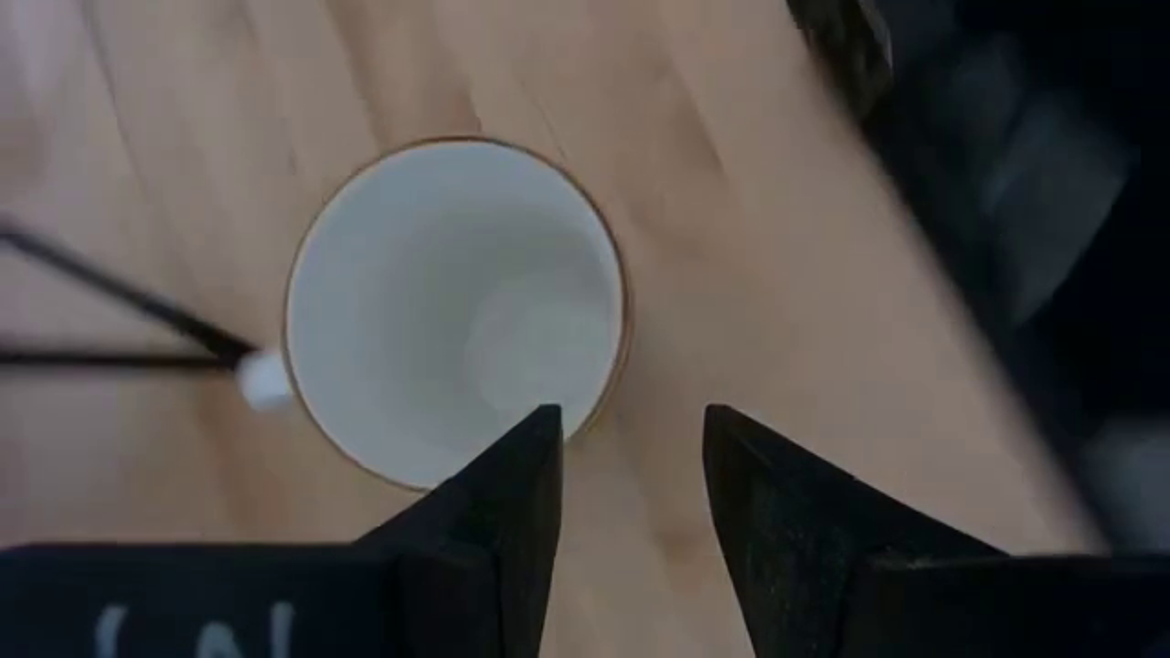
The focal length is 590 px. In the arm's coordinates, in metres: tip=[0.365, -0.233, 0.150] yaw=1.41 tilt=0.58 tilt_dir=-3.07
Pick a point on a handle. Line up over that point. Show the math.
Handle: at (262, 375)
Going straight down, the gripper lands at: (669, 453)
Offset right in the image ≈ -0.119 m
Offset up in the image ≈ 0.022 m
Image right, in the arm's axes = (cos(yaw), sin(yaw)) = (cos(1.41), sin(1.41)) = (0.160, 0.987)
Image up, in the arm's axes = (-sin(yaw), cos(yaw)) = (-0.987, 0.160)
Move = offset right · image right + offset up · image up = -0.119 · (0.160, 0.987) + 0.022 · (-0.987, 0.160) = (-0.041, -0.114) m
New position = tip + move = (0.365, -0.233) + (-0.041, -0.114) = (0.324, -0.347) m
Distance to move = √((-0.041)² + (-0.114)²) = 0.121 m
Lined up before the move (within 0.02 m)? 0.121 ≥ 0.02, so no
